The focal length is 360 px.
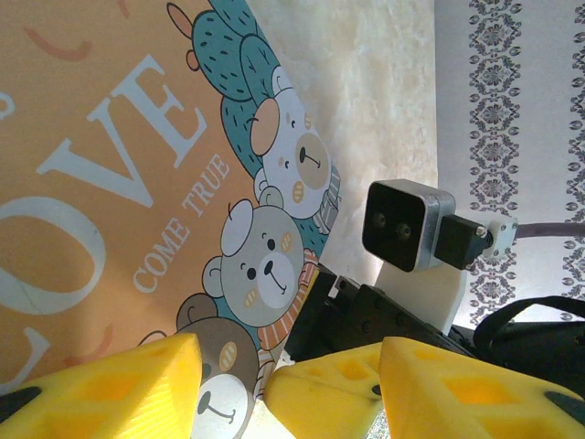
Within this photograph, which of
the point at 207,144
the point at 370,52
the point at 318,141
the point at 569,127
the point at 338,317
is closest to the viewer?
the point at 207,144

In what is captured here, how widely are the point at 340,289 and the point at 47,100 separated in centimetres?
19.1

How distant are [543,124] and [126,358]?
2.140ft

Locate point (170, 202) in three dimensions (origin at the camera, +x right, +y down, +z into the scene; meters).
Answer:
(-0.031, -0.005, 0.095)

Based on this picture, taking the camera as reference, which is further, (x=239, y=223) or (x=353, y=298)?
(x=353, y=298)

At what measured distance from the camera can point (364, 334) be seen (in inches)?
7.66

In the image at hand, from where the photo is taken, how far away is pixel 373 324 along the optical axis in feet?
0.63

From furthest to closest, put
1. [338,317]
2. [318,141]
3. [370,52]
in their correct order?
[370,52] > [338,317] > [318,141]

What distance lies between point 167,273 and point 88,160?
1.34 inches

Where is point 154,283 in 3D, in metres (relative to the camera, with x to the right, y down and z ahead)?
(-0.034, 0.016, 0.091)

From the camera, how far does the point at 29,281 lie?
69 millimetres

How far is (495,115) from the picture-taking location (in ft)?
1.88

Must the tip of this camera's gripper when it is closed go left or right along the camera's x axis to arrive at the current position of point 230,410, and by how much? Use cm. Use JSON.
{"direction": "left", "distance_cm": 1.9}

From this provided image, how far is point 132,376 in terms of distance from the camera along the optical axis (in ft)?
0.23

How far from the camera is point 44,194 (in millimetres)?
71

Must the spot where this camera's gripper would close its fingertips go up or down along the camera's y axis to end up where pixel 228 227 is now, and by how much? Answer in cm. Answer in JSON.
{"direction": "up", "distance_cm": 3.3}

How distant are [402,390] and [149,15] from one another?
0.11m

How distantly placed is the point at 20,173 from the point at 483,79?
2.172 ft

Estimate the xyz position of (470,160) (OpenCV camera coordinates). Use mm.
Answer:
(312, -105, 606)

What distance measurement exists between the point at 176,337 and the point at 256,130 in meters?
0.07

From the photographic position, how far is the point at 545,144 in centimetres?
54.2

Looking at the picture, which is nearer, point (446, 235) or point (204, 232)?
point (204, 232)

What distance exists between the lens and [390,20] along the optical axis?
40.2 centimetres

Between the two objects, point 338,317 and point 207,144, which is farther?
point 338,317

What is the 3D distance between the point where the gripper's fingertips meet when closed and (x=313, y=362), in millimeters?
45

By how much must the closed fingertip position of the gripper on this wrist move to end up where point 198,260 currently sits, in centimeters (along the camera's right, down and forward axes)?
(-2.6, -2.3, 1.2)

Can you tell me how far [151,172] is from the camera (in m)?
0.09
